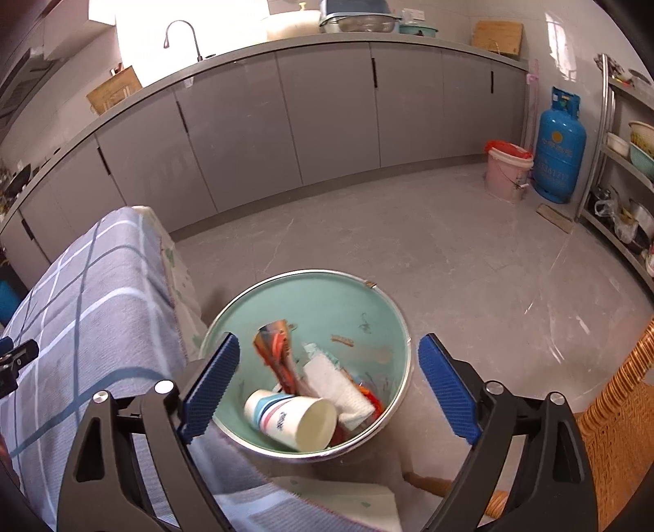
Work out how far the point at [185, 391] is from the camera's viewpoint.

Around 6.6 centimeters.

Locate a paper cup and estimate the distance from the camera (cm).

[292, 418], 20.6 centimeters

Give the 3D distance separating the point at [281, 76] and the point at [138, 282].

Around 95.6 centimeters.

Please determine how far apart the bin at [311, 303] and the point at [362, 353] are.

Around 11.2 centimeters.

